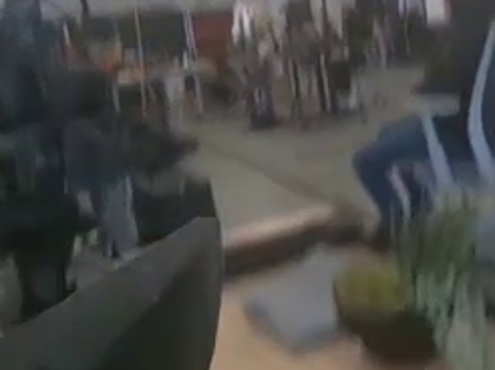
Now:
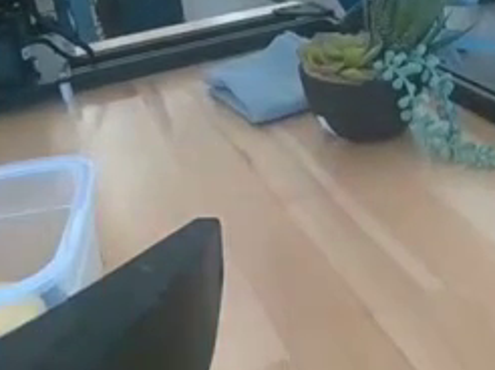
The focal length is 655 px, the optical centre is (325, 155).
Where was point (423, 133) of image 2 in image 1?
[458, 358]
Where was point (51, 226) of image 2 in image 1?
out of view
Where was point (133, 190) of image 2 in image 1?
out of view
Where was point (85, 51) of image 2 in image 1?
hidden
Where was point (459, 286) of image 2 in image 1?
out of view
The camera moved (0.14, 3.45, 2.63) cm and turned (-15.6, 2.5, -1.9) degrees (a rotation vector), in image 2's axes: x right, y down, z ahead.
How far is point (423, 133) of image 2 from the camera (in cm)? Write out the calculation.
Match in image 1: (458, 358)
Lens distortion: small
Corrected for the turn = (458, 358) rotated by (15.6, -2.5, 1.9) degrees = (419, 176)
Disparity in y = 176 - 133 = 43 px
Pixels from centre = 176 - 155 = 21 px
Depth = (focal length * move down - pixels from centre * move ahead) / disparity = (655 * 3.45 - 21 * 2.63) / 43 = (2259.75 - 55.23) / 43 = 2204.52 / 43 = 51.3 cm
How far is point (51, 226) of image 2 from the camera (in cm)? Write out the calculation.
Match in image 1: out of view, so can't triangulate
Depth ~ 35.3 cm
